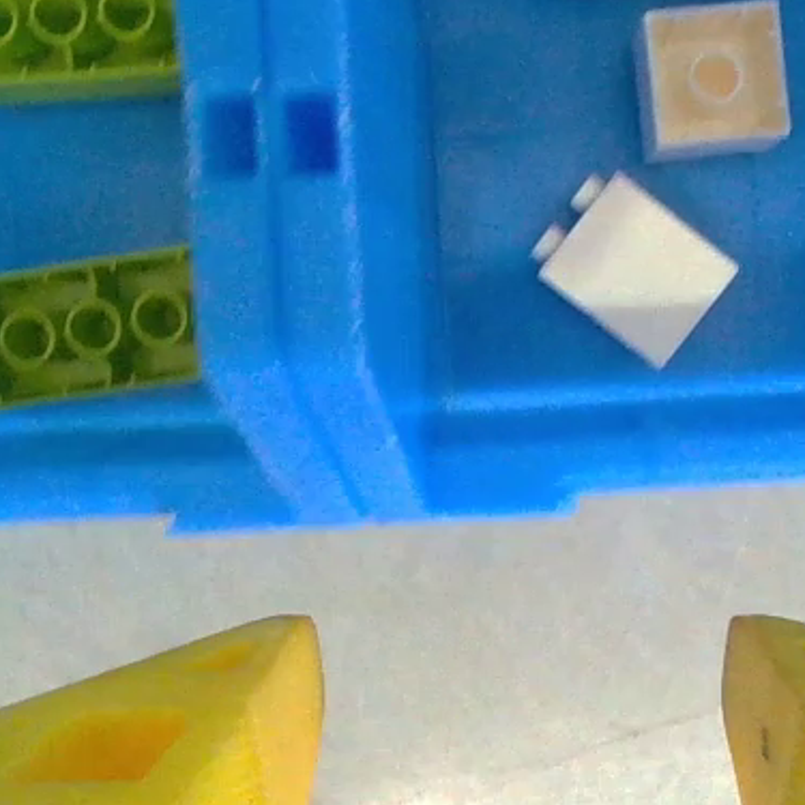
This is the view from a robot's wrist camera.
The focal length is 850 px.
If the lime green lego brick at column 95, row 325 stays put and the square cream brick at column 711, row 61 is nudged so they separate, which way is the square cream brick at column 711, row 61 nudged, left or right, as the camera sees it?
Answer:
right
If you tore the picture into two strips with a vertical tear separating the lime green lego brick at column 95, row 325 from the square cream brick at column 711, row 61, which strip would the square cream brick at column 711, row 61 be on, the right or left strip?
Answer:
right
